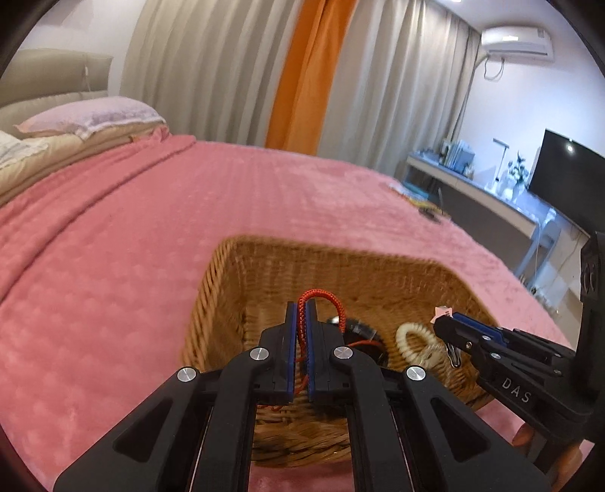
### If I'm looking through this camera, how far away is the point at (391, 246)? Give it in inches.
About 16.7in

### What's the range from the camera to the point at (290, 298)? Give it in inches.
About 9.3in

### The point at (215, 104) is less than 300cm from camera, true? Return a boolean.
True

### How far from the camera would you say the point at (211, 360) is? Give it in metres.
About 0.114m

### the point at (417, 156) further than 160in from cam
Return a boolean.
False

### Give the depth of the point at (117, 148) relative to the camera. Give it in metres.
About 0.570m

